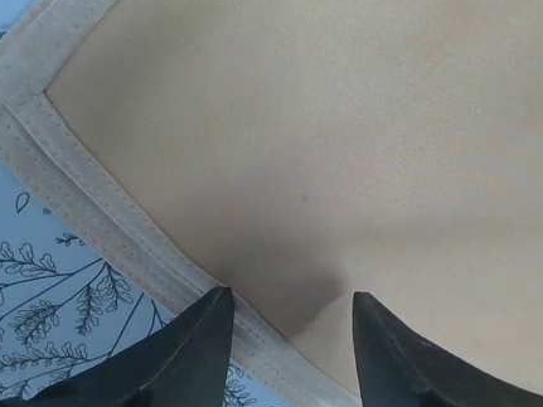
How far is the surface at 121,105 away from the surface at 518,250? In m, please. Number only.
0.133
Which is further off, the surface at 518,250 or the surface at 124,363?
surface at 518,250
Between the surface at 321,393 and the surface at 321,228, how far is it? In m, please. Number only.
0.067
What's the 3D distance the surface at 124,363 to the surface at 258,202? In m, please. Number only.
0.065
